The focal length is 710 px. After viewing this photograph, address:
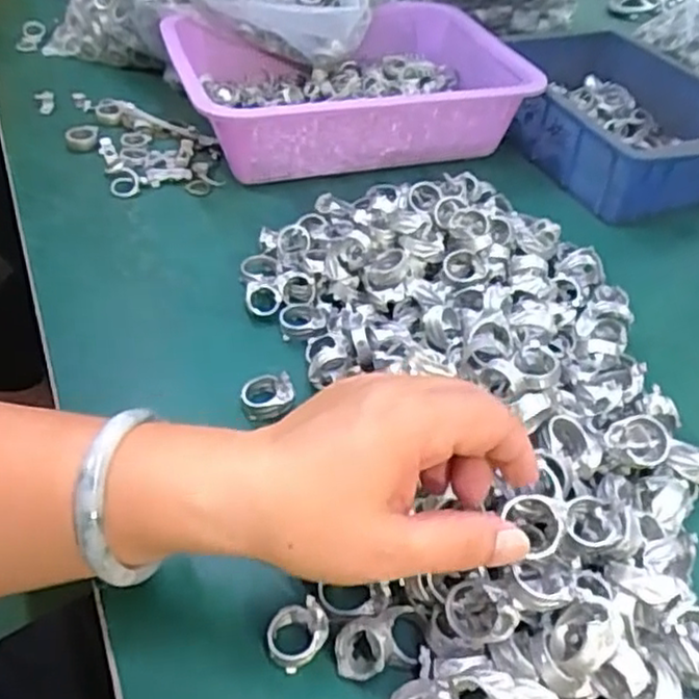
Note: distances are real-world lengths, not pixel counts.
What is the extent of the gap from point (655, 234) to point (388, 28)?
13.41 inches

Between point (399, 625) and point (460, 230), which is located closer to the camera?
point (399, 625)

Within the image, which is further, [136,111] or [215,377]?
[136,111]

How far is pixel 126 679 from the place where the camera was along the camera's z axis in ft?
1.01

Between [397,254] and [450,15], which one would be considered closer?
[397,254]

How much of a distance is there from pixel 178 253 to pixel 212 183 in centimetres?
9.8

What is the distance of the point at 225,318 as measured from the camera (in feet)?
1.54

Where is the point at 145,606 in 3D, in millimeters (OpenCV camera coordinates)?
(-91, 114, 325)

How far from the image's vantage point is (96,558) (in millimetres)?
269

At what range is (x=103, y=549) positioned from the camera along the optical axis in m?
0.27

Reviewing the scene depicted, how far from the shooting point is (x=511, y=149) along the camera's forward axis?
652 mm

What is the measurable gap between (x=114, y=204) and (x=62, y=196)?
1.48 inches

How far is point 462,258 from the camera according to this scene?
461 mm

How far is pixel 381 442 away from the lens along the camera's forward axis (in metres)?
0.25

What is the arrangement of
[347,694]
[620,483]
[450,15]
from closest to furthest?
[347,694] < [620,483] < [450,15]

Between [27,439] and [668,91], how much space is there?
0.66m

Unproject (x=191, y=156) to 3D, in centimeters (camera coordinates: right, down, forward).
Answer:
(-13.4, -16.5, 59.7)

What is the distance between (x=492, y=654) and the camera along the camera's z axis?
29.5cm

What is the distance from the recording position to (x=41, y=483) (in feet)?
0.93

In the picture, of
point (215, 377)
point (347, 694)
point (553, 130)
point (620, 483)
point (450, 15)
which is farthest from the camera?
point (450, 15)

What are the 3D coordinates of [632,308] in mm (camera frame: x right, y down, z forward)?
(196, -29, 484)

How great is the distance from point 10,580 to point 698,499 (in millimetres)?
334

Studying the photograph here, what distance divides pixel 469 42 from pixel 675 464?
1.543 ft
